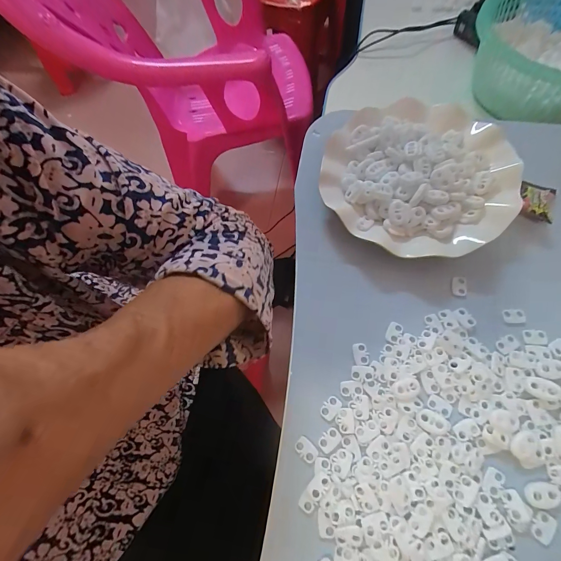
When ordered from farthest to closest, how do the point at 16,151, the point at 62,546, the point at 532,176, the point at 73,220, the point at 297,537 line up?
the point at 532,176, the point at 62,546, the point at 297,537, the point at 73,220, the point at 16,151

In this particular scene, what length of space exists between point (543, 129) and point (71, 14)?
90.9cm

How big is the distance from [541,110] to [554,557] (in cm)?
46.3

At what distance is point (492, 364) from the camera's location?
0.241m

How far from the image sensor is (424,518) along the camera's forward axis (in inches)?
8.02

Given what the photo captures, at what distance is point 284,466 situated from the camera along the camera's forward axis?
226mm

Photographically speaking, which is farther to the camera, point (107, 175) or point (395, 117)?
point (395, 117)

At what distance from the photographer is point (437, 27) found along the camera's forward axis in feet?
1.726

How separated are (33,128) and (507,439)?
0.357 m

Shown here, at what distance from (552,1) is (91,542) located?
0.863 meters

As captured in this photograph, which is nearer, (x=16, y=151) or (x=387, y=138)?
(x=16, y=151)

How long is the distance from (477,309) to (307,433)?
180 millimetres

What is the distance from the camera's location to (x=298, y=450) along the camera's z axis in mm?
230

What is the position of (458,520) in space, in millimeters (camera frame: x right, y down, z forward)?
(122, 164, 203)

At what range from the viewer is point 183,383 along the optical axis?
356mm

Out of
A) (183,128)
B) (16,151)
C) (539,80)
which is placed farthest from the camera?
(183,128)

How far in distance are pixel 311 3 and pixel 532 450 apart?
68.85 inches

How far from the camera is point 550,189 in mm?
294

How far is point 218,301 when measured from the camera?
14.9cm

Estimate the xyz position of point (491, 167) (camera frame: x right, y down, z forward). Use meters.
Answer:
(0.207, -0.111, 0.290)

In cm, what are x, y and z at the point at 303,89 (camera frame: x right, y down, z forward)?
(7.3, -61.4, 95.1)

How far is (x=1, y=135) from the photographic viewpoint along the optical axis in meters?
0.139
